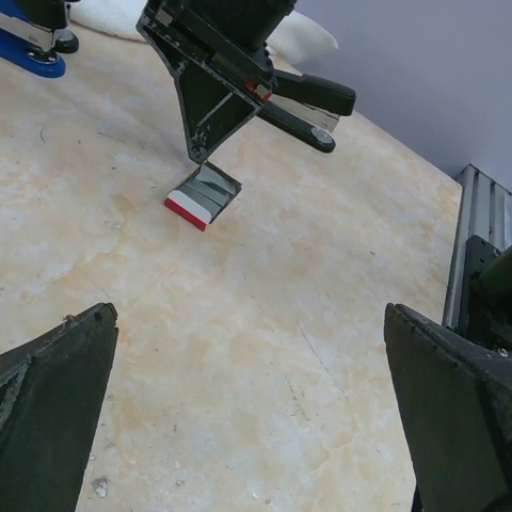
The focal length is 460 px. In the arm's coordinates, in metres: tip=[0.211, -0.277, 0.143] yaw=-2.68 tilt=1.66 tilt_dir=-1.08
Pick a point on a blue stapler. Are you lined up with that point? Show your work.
Blue stapler: at (19, 27)
Going straight down, the gripper lands at: (152, 465)
Offset right in the picture ~ -0.173 m
Offset up in the picture ~ 0.312 m
Picture right, in the arm's axes = (cos(yaw), sin(yaw)) = (cos(-2.68), sin(-2.68)) = (-0.895, -0.445)
Picture up, in the arm's axes = (-sin(yaw), cos(yaw)) = (0.445, -0.895)
Move = offset right * picture right + offset up * picture up = -0.173 * (-0.895, -0.445) + 0.312 * (0.445, -0.895) = (0.294, -0.202) m
New position = tip + move = (0.211, -0.277) + (0.294, -0.202) = (0.505, -0.479) m
Distance to move = sqrt(0.294**2 + (-0.202)**2) = 0.357 m
Lined up (within 0.02 m)? 0.357 >= 0.02, so no
